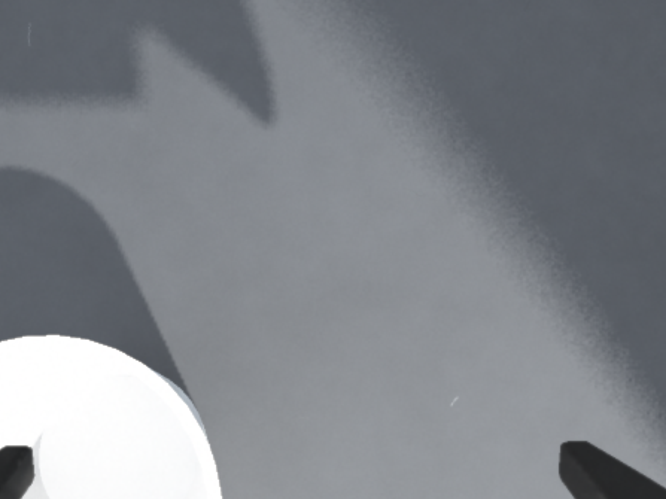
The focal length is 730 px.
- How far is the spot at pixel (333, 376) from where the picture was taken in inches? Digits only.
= 9.7
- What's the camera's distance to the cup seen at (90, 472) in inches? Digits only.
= 9.3
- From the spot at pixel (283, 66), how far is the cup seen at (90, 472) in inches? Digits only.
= 6.0
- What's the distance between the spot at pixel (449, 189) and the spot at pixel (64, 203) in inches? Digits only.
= 5.2
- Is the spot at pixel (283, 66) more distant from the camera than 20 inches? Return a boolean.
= False
